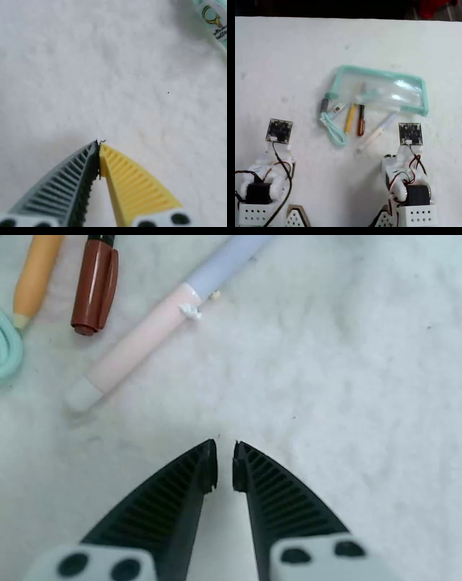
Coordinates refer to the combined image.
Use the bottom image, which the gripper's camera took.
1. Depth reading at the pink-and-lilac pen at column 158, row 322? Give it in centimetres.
16.1
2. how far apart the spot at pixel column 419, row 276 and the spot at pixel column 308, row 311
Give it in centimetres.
6.1
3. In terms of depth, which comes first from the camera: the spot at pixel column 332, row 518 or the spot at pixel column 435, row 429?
spot at pixel column 332, row 518
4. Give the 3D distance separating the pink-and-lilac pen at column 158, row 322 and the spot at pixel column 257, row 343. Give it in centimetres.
5.0
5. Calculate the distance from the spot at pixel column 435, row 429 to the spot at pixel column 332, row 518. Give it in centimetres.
10.7
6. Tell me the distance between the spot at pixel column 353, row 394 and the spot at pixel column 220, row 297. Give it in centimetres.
8.6
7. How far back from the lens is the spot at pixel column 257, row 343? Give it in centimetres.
17.0
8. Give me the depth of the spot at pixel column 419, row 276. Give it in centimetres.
17.2
